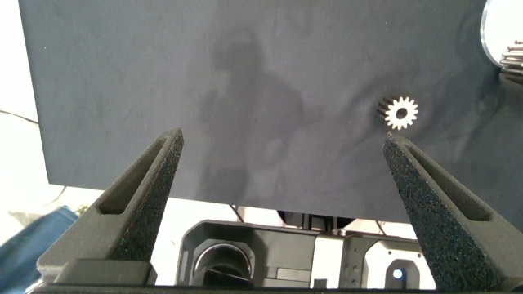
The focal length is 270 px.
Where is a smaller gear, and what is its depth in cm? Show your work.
Location: (396, 109)
Edge pixels: (397, 98), (398, 129)
Size in pixels = √((398 - 397)² + (129 - 98)²) = 31 px
Actual size ≈ 4.0 cm
Depth = focal length · actual size / size in pixels = 270 · 4.0 / 31 = 34.8 cm
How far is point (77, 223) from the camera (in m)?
0.07
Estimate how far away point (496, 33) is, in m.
0.32
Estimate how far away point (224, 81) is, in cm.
33.2
